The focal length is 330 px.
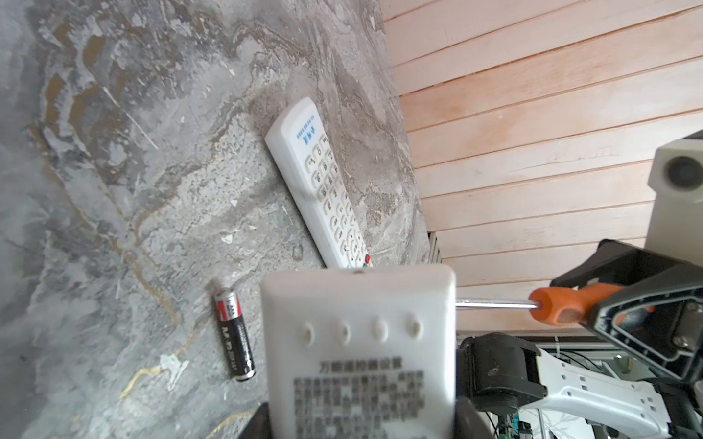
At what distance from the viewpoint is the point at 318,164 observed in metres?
0.222

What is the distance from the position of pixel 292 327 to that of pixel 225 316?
88 millimetres

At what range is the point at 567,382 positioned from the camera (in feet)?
1.349

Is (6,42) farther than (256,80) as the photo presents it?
No

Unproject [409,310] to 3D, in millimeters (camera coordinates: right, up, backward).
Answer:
(15, -21, -81)

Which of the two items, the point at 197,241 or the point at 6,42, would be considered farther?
the point at 197,241

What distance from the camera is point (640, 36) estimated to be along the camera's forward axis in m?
0.498

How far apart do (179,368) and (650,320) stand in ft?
0.901

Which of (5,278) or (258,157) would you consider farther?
(258,157)

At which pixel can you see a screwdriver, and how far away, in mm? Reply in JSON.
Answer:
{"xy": [564, 301], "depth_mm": 184}

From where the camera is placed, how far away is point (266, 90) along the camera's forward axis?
0.716 ft

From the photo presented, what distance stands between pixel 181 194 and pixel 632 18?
66.5 cm

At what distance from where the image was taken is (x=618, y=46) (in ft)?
1.676

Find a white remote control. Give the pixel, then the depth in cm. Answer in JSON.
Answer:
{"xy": [359, 345], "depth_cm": 8.1}

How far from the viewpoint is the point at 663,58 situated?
1.644 feet

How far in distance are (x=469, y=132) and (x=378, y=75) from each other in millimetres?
253

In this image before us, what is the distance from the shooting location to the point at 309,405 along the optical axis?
81 millimetres

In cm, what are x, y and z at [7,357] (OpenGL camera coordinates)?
(-9.5, -3.6, -9.3)

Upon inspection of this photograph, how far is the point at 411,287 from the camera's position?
8.2 cm
